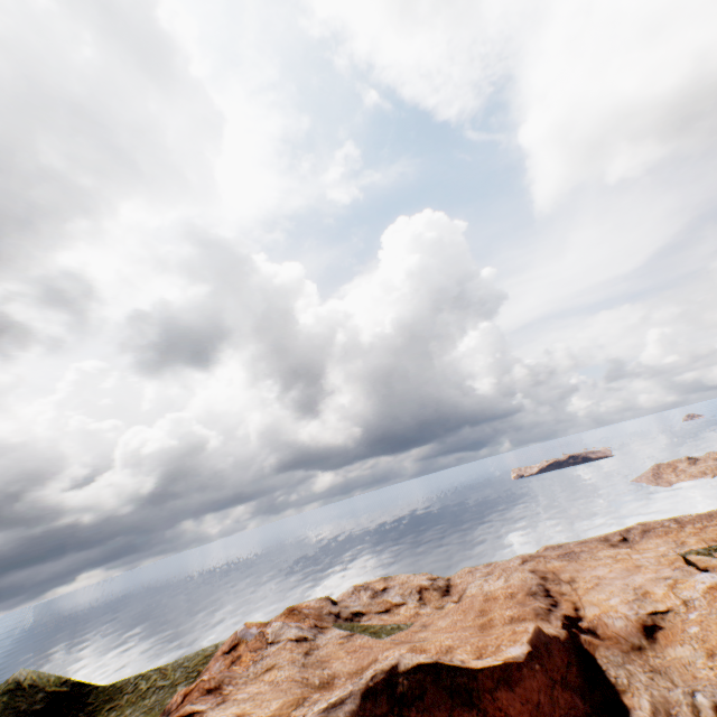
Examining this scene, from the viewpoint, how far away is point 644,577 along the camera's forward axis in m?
32.6

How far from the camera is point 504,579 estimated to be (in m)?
36.7

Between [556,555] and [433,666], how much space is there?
111 ft

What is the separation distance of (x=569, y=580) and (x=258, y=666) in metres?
30.3

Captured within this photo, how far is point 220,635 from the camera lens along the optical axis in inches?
3049

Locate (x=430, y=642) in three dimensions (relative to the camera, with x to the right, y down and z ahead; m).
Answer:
(4.28, 16.81, 21.22)

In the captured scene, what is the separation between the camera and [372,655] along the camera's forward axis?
21.4 metres

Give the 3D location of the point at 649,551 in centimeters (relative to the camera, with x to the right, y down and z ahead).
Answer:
(3127, 2079, 3856)

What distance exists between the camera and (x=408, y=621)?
32.1 meters

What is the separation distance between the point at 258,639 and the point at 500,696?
50.7 ft

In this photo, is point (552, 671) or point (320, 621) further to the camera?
point (320, 621)

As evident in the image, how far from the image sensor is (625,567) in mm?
35281

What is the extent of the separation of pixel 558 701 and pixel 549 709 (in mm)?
1673

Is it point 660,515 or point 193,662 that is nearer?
point 193,662

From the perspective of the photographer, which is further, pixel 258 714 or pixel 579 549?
pixel 579 549

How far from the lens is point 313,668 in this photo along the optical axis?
66.0 ft

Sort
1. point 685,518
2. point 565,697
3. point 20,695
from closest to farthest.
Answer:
point 565,697, point 20,695, point 685,518

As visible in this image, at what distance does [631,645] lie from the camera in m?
25.2

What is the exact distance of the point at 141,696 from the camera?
24141mm

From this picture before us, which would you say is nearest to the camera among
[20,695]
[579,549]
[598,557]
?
[20,695]

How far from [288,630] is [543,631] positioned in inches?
645

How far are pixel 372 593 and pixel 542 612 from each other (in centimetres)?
1713

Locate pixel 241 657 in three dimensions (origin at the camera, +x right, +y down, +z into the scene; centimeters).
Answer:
(-728, 1856, 2228)
